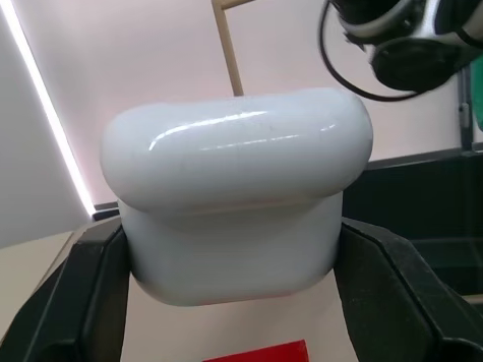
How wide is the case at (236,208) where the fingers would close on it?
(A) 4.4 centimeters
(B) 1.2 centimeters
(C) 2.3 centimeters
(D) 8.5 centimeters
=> A
